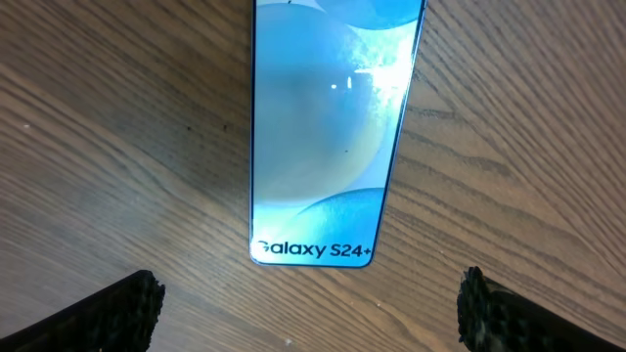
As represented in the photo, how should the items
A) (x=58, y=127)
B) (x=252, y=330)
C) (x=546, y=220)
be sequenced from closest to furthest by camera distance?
(x=58, y=127), (x=546, y=220), (x=252, y=330)

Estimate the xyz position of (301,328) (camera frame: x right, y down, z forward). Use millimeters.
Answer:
(-9, 110, 229)

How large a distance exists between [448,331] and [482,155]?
14.3 centimetres

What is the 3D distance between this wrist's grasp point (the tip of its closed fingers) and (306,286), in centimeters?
12.4

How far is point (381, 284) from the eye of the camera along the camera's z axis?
21.6 cm

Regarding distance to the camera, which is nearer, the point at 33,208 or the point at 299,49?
the point at 299,49

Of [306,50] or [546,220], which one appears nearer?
[306,50]

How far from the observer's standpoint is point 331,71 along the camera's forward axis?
0.146 metres

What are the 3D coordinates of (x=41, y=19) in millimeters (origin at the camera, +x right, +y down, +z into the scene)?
(-121, -70, 140)

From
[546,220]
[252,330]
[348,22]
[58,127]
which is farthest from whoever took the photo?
[252,330]

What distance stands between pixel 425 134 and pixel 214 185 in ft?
0.393

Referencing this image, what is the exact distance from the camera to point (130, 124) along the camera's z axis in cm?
16.2

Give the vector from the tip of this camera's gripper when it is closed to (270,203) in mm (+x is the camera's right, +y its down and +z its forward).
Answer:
(-23, -19, 80)

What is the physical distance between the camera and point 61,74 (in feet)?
0.492

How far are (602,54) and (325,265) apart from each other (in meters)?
0.185

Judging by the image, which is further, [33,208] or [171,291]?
[171,291]

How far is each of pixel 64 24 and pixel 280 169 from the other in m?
0.117

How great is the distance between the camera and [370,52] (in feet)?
0.471

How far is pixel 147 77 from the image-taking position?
0.153m

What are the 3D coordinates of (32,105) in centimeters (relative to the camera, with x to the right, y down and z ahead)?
(-13.9, -3.5, 15.5)

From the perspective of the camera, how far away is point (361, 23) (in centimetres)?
13.8

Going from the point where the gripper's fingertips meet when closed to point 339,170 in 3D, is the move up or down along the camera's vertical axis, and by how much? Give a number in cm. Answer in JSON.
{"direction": "up", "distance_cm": 3.7}

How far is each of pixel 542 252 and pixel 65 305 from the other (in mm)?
322

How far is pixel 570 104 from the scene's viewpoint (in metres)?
0.170

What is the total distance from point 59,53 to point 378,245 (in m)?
0.197

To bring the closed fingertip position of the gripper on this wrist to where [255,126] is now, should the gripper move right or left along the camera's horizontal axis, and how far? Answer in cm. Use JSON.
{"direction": "left", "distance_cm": 2.8}

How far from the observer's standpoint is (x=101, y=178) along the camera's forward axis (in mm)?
173
